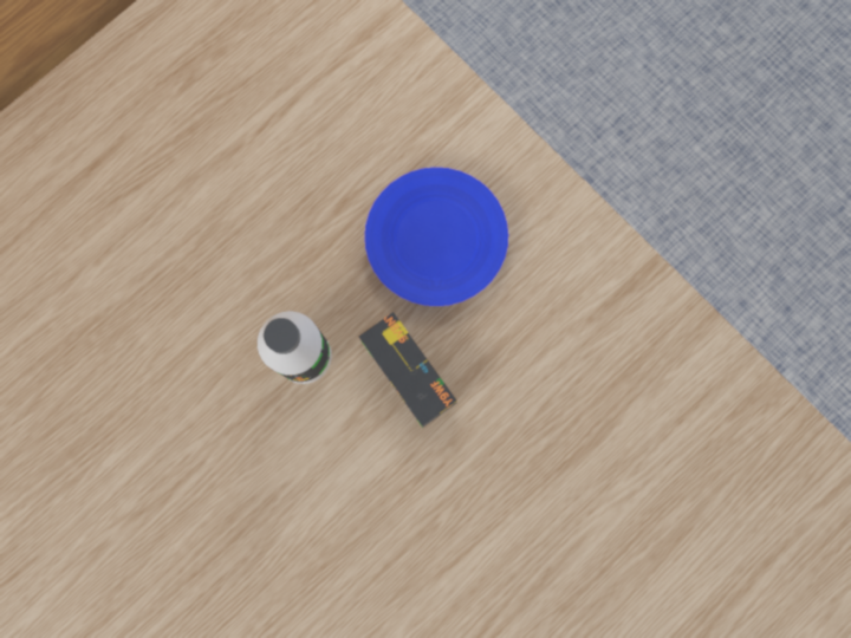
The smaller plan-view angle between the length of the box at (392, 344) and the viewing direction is 31 deg.
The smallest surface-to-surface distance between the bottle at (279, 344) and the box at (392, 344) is 3.1 cm.
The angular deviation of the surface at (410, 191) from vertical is 68 deg.
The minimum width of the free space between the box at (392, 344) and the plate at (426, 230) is 1.9 cm.
